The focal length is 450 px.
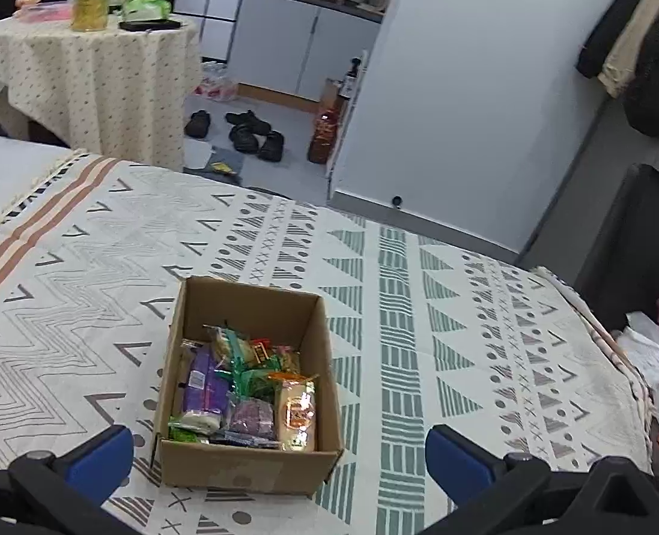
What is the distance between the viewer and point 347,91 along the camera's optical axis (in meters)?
1.940

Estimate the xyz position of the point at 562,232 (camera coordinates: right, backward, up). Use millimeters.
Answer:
(987, -1706, 172)

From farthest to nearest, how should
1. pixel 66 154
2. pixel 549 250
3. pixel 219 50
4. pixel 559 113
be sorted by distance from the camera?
1. pixel 219 50
2. pixel 549 250
3. pixel 559 113
4. pixel 66 154

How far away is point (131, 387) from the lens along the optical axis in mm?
432

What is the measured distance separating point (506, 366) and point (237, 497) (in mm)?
466

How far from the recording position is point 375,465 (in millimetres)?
449

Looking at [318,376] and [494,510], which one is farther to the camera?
[318,376]

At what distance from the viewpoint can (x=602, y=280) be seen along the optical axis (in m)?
0.865

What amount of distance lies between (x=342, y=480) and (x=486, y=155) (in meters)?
1.622

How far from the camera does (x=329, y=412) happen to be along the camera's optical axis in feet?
1.289

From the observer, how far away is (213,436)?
1.215 feet

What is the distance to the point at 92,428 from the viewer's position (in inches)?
15.00

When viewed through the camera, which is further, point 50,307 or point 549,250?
point 549,250

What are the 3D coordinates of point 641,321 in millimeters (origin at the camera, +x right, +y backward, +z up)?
(701, -814, -94)

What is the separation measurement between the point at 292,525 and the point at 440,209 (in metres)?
1.701

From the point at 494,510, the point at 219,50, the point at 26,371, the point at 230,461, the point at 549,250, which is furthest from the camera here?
the point at 219,50

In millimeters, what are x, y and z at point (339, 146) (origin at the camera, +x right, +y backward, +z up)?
(52, -1946, 539)

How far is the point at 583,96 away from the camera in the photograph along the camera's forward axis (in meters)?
1.520

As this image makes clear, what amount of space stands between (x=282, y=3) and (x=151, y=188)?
2.249 metres

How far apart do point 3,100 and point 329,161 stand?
1486 millimetres

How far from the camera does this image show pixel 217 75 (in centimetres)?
255.4

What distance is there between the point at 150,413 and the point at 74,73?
759mm

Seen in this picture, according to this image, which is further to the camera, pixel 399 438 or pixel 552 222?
pixel 552 222
